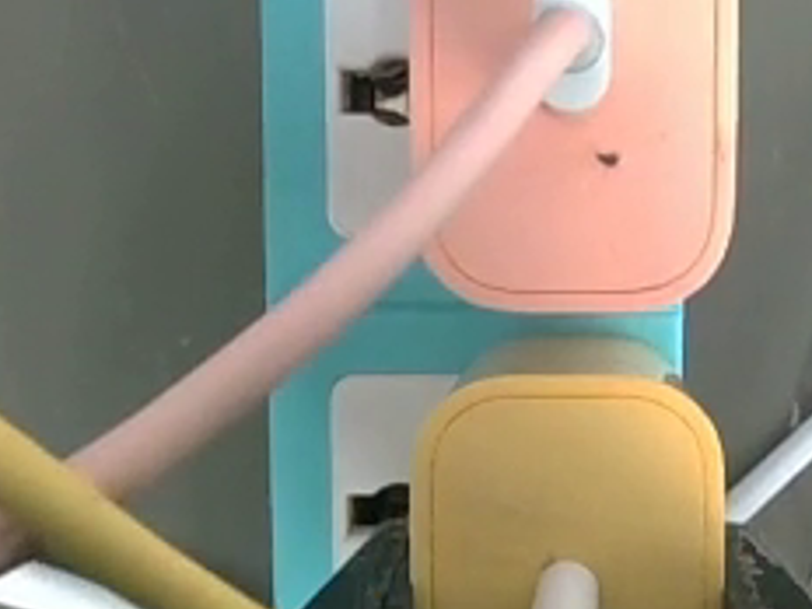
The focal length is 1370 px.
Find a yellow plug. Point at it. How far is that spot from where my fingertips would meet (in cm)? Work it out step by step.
Where the fingertips would meet: at (569, 553), depth ≈ 14.9 cm
Yellow plug: at (561, 453), depth ≈ 11.7 cm
Forward = object depth - fingertip depth = 11.7 - 14.9 = -3.2 cm
Right of the fingertips ≈ -0.1 cm
Down from the fingertips ≈ -1.3 cm
Straight-line distance = √(forward² + right² + down²) = √((-3.2)² + (-0.1)² + (-1.3)²) = 3.5 cm
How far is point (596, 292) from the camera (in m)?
0.117
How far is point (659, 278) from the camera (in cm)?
11.7
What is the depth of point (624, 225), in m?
0.116
